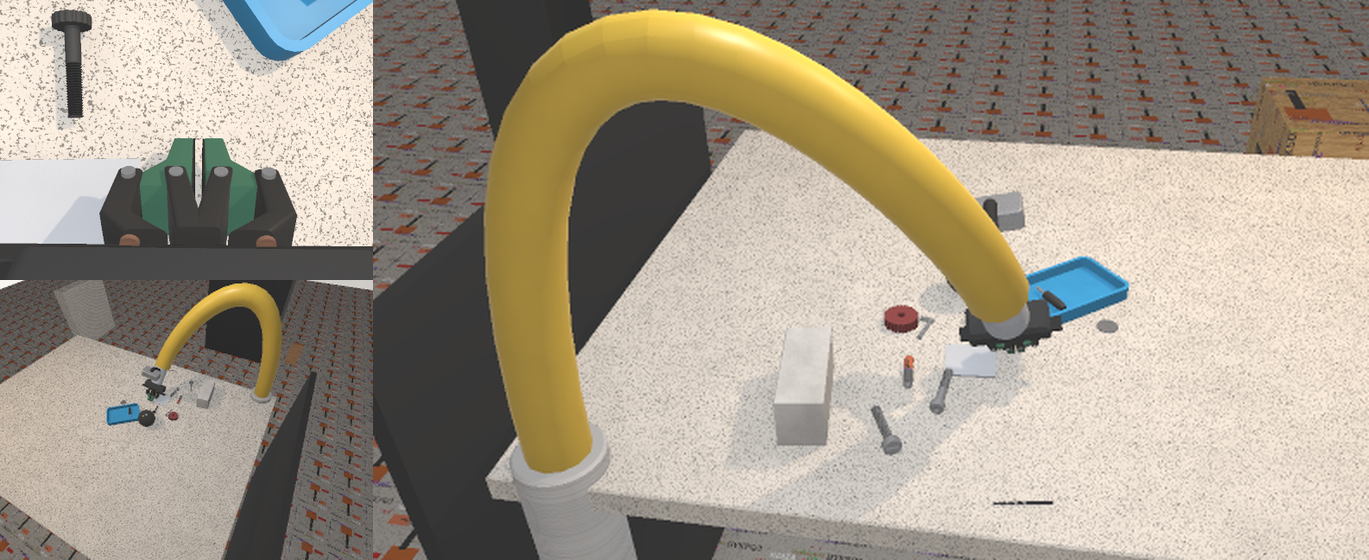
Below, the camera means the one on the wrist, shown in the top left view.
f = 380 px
left shift needed to align gripper with the bolt located at (72, 53)? Answer yes or no. Yes
Wrist camera view: which way, up or down, to aim the gripper at the bolt located at (72, 53)? Up
What is the projected distance from the fingertips to the bolt located at (72, 53) along the approach direction? About 13 mm
